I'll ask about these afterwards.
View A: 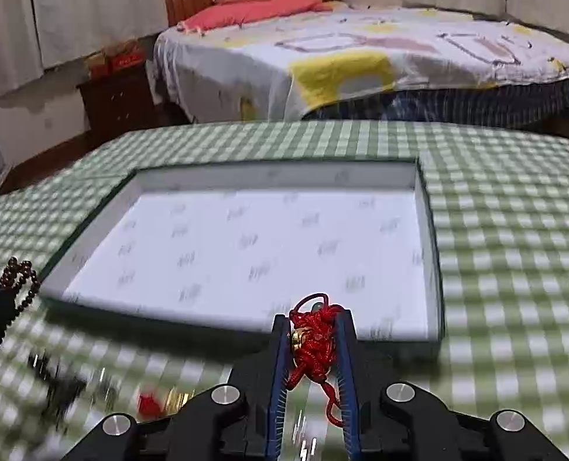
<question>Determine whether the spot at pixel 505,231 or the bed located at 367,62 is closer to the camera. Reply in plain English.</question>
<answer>The spot at pixel 505,231 is the nearer one.</answer>
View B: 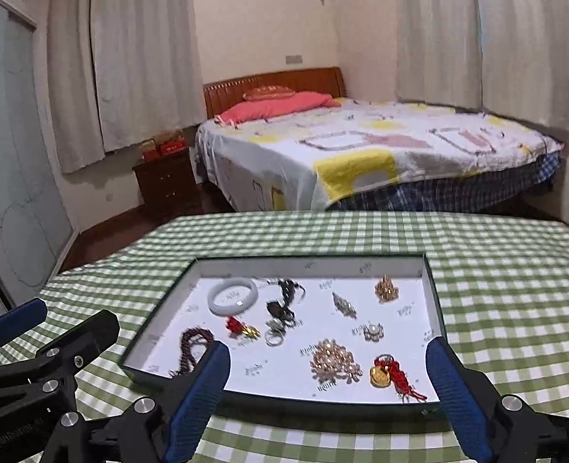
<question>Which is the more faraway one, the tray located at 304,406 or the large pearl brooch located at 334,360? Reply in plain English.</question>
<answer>The large pearl brooch.</answer>
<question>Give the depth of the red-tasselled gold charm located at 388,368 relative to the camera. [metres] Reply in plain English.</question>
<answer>Depth: 0.237 m.</answer>
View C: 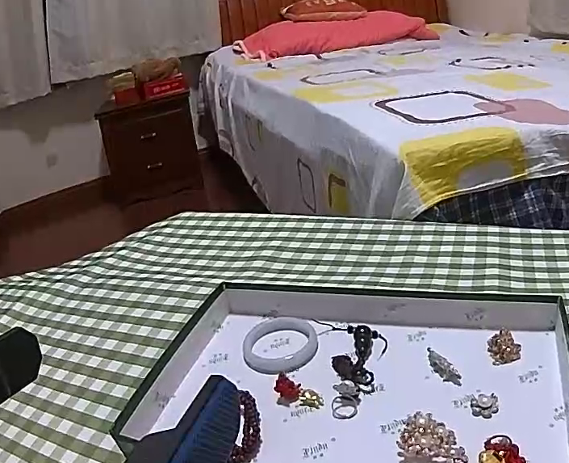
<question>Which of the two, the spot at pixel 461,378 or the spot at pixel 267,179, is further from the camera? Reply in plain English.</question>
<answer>That would be the spot at pixel 267,179.</answer>
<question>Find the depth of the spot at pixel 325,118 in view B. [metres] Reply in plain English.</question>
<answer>About 1.500 m.</answer>
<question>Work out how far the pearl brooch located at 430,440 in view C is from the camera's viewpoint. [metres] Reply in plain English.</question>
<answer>0.321 m.</answer>
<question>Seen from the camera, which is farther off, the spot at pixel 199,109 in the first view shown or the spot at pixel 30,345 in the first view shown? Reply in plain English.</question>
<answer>I think the spot at pixel 199,109 in the first view shown.</answer>
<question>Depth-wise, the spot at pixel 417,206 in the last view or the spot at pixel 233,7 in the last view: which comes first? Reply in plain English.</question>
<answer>The spot at pixel 417,206 in the last view is in front.</answer>
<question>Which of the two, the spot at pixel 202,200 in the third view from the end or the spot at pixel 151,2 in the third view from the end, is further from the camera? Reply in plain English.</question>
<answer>The spot at pixel 151,2 in the third view from the end is the farther one.</answer>
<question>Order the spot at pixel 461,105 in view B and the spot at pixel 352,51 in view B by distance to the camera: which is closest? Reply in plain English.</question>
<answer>The spot at pixel 461,105 in view B sits closer.</answer>
